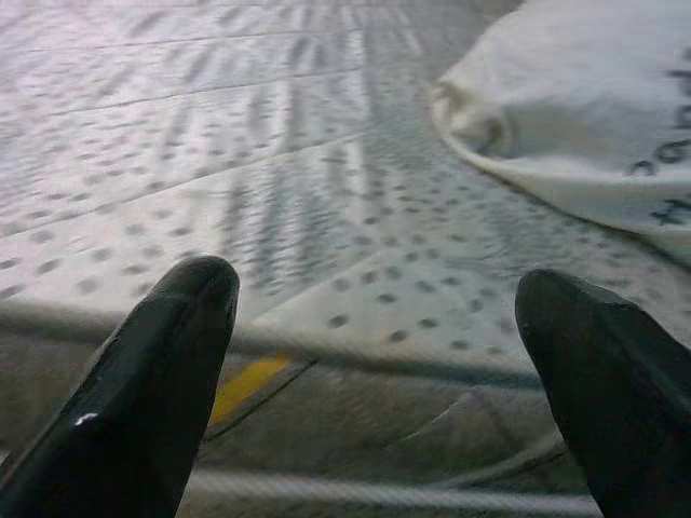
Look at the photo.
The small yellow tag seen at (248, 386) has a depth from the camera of 6.9 in.
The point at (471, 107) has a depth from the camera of 12.1 in.
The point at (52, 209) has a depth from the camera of 8.1 in.
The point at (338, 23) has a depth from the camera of 20.9 in.
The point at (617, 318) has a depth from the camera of 2.8 in.
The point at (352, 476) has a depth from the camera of 7.6 in.
